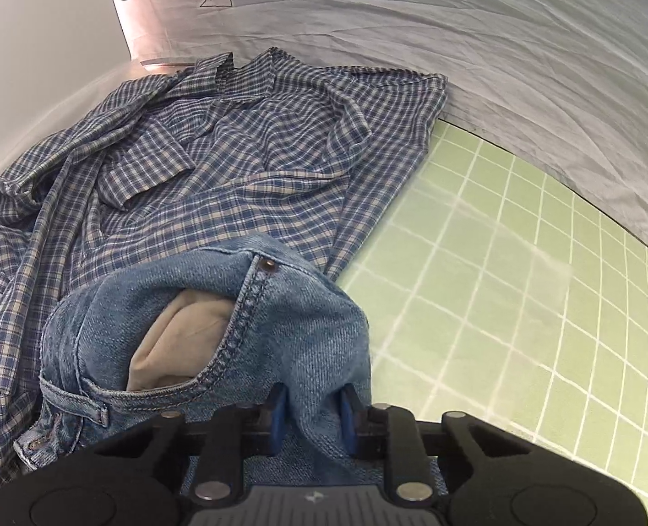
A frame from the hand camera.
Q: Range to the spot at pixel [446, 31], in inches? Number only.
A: 11.3
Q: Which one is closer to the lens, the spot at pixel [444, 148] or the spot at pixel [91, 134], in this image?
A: spot at pixel [91, 134]
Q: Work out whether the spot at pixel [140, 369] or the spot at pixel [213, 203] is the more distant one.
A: spot at pixel [213, 203]
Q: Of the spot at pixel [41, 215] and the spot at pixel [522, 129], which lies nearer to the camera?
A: spot at pixel [41, 215]
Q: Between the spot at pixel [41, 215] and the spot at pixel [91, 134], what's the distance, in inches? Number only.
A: 4.4
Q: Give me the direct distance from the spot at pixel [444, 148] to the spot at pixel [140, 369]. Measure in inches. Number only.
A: 12.3
